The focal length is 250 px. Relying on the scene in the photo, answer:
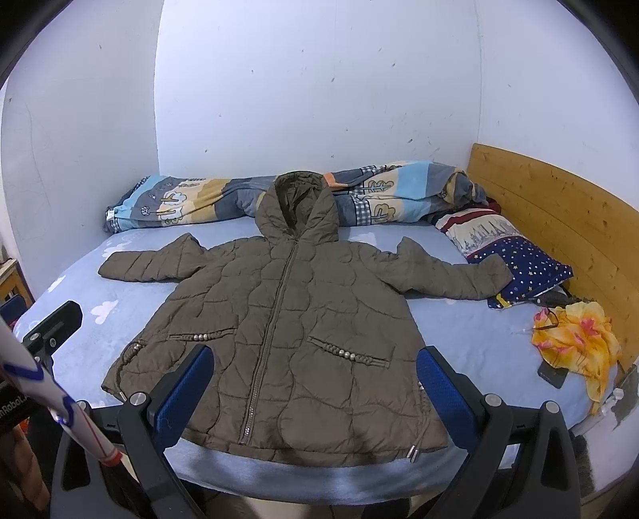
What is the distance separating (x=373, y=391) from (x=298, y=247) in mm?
459

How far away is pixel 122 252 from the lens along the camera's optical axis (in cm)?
64.6

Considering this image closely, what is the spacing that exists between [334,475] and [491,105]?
5.474ft

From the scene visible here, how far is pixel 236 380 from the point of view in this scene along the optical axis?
12.62 inches

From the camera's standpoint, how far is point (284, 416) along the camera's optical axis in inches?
11.09

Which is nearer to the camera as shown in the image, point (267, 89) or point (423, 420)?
point (423, 420)

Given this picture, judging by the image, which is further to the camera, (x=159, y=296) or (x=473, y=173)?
(x=473, y=173)

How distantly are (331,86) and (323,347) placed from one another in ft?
4.16

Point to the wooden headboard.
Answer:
(559, 224)

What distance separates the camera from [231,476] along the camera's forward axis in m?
0.22

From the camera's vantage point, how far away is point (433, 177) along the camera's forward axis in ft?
2.70

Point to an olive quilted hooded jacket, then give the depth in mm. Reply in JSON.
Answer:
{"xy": [288, 327], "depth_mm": 418}

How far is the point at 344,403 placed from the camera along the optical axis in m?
0.30

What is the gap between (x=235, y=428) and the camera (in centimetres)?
26.4

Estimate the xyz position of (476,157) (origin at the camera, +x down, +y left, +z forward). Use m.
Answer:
(-0.684, -0.927, 1.070)

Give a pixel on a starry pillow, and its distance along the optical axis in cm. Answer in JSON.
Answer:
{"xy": [515, 264], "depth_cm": 54.0}

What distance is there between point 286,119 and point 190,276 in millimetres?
1014

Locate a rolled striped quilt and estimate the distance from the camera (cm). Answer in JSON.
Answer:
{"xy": [383, 196], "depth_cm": 87.9}

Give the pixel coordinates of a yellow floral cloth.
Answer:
(575, 339)

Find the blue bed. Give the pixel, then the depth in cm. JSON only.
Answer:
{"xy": [475, 335], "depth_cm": 42.9}

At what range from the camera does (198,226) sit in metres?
0.89

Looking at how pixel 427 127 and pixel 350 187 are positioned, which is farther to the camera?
pixel 427 127

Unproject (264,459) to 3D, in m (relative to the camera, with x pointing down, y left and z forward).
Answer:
(0.241, 0.066, 0.250)
